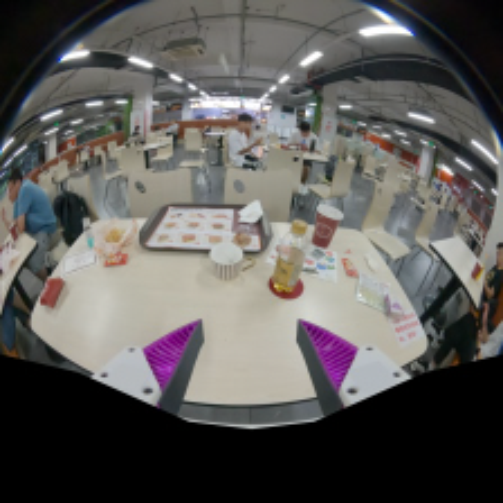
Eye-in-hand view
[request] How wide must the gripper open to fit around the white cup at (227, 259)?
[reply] I'd put it at 8.1 centimeters.
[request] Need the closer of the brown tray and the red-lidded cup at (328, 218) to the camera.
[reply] Pretty sure it's the red-lidded cup.
